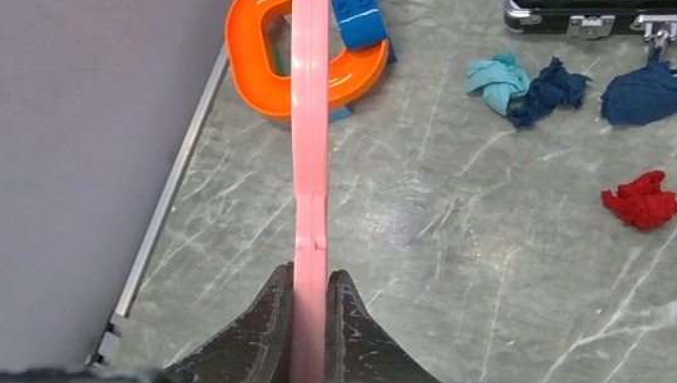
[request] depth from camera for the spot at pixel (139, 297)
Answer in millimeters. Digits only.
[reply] 465
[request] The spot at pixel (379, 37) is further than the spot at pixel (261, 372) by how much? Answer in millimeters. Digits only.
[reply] 325
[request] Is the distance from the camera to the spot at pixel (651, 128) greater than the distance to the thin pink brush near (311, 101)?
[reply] yes
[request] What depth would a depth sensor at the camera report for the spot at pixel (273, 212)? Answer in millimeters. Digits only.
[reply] 446
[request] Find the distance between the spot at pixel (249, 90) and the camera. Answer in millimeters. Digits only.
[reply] 432
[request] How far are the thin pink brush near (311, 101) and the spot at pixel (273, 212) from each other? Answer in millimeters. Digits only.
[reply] 313
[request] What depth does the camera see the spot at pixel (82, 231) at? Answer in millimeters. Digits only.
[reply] 434
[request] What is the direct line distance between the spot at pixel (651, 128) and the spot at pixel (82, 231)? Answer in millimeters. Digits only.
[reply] 440
